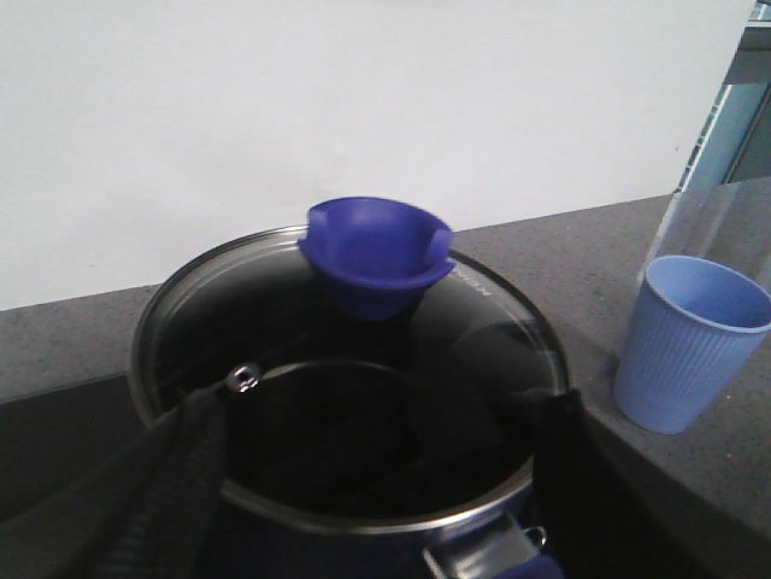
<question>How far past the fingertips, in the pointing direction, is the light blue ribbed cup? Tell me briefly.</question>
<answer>The light blue ribbed cup: 23.0cm.</answer>
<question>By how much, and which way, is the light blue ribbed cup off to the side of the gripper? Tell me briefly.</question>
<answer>19.0cm to the right, more or less.</answer>
